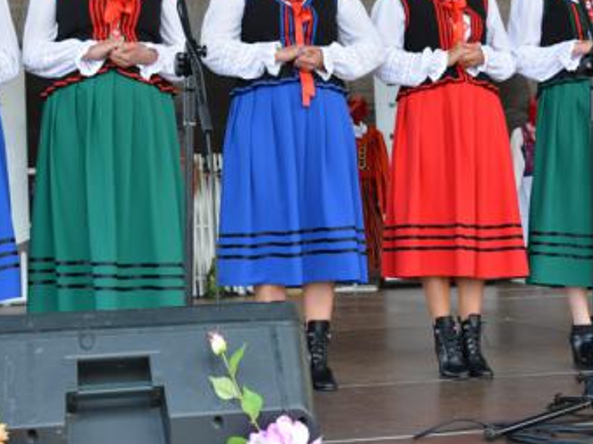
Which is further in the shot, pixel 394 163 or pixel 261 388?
pixel 394 163

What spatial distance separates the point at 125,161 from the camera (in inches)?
121

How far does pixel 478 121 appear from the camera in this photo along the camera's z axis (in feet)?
10.9

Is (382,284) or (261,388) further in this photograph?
(382,284)

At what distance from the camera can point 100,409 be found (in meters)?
1.59

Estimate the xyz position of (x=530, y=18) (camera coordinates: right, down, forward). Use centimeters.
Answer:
(73, -63, 342)

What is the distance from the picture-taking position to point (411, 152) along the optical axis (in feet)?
11.0

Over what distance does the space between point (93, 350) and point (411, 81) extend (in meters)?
1.91

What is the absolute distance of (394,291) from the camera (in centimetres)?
808

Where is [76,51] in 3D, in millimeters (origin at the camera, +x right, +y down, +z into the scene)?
(-596, -461, 3013)

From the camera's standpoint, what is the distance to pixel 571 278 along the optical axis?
11.1 ft

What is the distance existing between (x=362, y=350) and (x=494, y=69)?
53.8 inches

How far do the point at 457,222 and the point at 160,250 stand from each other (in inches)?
34.6

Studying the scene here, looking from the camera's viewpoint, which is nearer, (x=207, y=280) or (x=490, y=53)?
(x=490, y=53)

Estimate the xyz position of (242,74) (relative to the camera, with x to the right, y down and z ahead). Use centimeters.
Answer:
(-15, -42, 315)

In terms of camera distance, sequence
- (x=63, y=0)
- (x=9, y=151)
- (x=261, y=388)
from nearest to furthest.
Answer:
1. (x=261, y=388)
2. (x=63, y=0)
3. (x=9, y=151)

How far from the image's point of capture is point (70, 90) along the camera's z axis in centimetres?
309

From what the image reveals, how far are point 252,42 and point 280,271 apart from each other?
0.67m

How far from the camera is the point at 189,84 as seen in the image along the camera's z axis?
2368 mm

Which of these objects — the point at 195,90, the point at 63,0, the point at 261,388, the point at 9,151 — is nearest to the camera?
the point at 261,388

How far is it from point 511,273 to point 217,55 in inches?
42.2

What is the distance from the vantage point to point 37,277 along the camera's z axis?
10.3 feet

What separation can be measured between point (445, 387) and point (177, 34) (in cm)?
127
